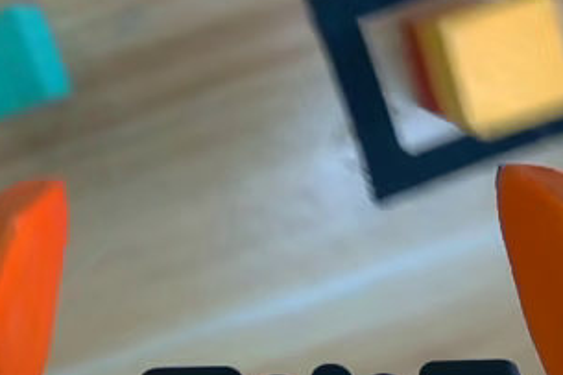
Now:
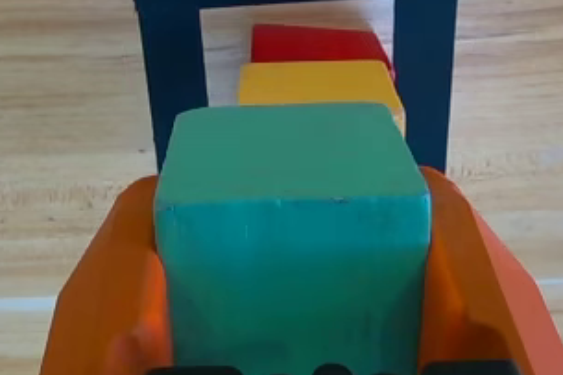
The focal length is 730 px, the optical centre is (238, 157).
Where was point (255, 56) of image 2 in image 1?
[411, 36]
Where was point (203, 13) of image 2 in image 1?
[361, 20]
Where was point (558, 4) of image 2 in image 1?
out of view
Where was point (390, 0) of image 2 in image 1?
out of view
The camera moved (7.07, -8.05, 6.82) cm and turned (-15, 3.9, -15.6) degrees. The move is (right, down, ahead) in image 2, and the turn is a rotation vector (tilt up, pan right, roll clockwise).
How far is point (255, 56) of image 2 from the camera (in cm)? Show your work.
Match in image 1: (411, 36)
Lens distortion: small
Without the rotation = (411, 36) rotated by (15, -3.9, 15.6) degrees = (425, -119)
Disparity in y = -119 − 56 = -175 px
Pixels from centre = -119 − 157 = -276 px
Depth = (focal length × move down − pixels from centre × move ahead) / disparity = (730 × (-8.05) − (-276) × 6.82) / (-175) = (-5876.5 − (-1882.32)) / (-175) = -3994.18 / (-175) = 22.8 cm
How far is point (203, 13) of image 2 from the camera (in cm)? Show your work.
Match in image 1: (361, 20)
Lens distortion: small
Without the rotation = (361, 20) rotated by (15, -3.9, 15.6) degrees = (380, -152)
Disparity in x = 380 − 203 = 177 px
Pixels from centre = 380 − 238 = 142 px
Depth = (focal length × move right − pixels from centre × move ahead) / disparity = (730 × 7.07 − 142 × 6.82) / 177 = (5161.1 − 968.44) / 177 = 4192.66 / 177 = 23.7 cm
